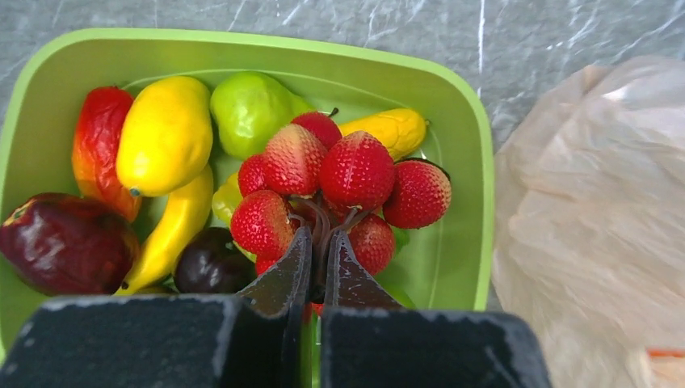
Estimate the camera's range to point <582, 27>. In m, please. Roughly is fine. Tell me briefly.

Measured from the camera, point <582, 27> is 0.34 metres away.

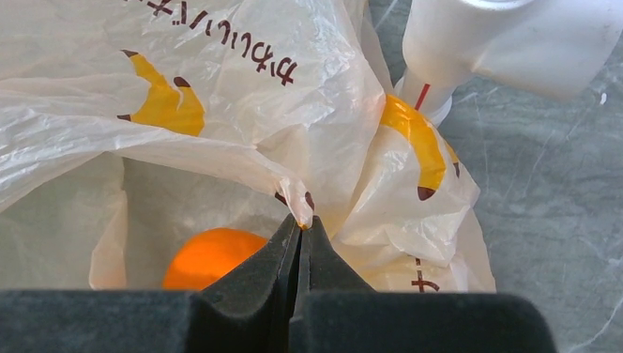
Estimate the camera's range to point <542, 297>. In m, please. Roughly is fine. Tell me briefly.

Measured from the camera, point <542, 297> is 0.25 metres away.

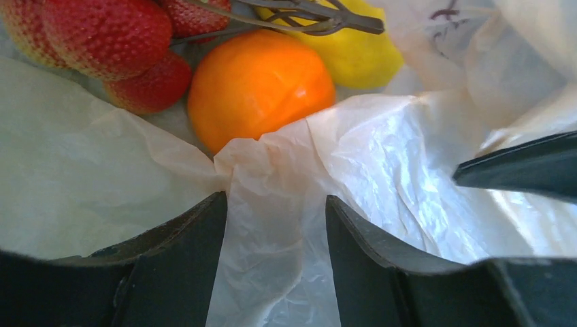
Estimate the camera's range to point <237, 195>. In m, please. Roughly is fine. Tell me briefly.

Measured from the camera, point <237, 195> is 0.14 metres away.

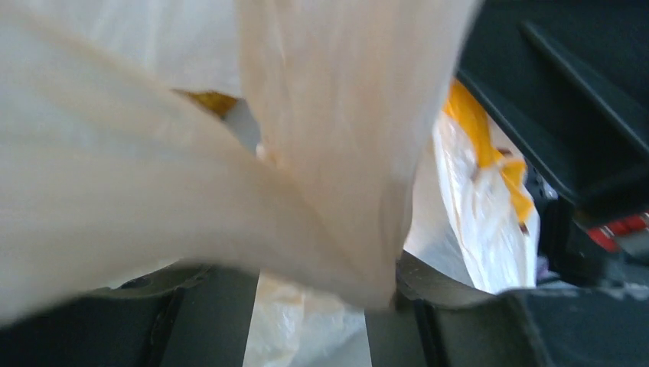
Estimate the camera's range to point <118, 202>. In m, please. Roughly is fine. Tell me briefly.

Measured from the camera, point <118, 202> is 0.13 metres away.

